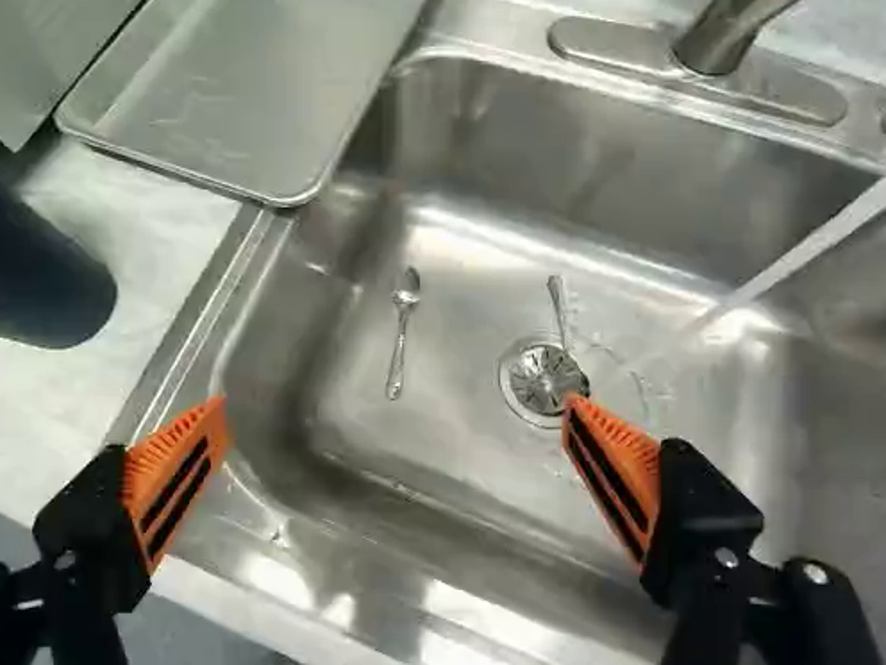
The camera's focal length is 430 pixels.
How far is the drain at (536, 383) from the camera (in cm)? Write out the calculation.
Real span ≈ 9.7 cm
Edge pixels: (512, 408), (567, 353)
Span in pixels = √((567 − 512)² + (408 − 353)²) = 78 px
Distance = focal length × real span / span in pixels = 430 × 9.7 / 78 = 53.5 cm
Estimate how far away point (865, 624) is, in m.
0.09
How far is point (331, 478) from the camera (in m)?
0.44
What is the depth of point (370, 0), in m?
0.41
